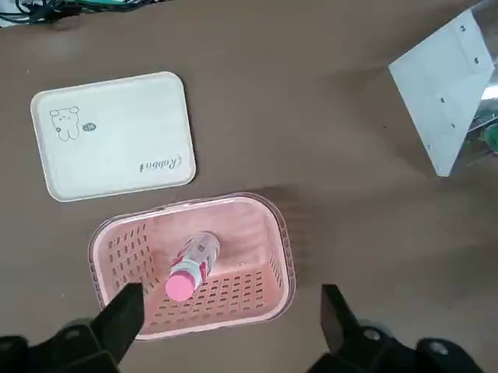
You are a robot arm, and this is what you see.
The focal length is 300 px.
Prompt: sideways move needed to align with the bottle located at x=191, y=267 in centimetres? A rough figure will do.
Response: For the bottle located at x=191, y=267: 8 centimetres to the left.

Prompt: Is the gripper going to be short of the pink basket located at x=250, y=287 even after moving 21 centimetres in the direction it points?
Response: yes

Prompt: Along the approach direction, how far must the gripper still advance to reach the bottle located at x=191, y=267 in centimetres? A rough figure will do.
Response: 28 centimetres in the pointing direction.

